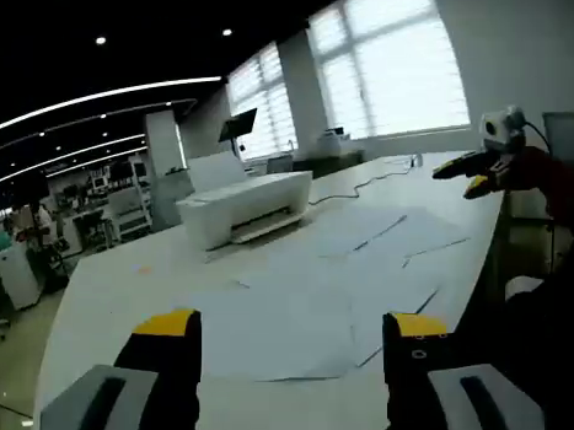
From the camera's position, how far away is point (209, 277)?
558mm

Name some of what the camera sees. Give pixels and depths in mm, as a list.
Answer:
- papers (343,269): 473 mm

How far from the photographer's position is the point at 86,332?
1.164 feet

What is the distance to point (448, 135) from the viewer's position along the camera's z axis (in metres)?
2.048

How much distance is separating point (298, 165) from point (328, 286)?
102.97 inches

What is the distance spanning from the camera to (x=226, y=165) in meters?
1.040

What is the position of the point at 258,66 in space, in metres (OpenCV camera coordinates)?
(-0.468, -2.419, 3.743)

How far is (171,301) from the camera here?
469mm

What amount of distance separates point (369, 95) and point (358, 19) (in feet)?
3.089

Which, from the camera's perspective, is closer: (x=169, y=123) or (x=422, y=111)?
(x=422, y=111)

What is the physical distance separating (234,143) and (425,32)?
251.5 centimetres

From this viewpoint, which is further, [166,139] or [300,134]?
[166,139]

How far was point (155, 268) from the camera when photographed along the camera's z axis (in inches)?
25.98

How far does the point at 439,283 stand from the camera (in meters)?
0.343

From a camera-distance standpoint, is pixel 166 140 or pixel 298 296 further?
pixel 166 140

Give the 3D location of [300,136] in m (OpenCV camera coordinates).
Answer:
(0.191, -1.091, 3.520)

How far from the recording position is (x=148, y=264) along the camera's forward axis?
696mm

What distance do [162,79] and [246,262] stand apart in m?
4.083
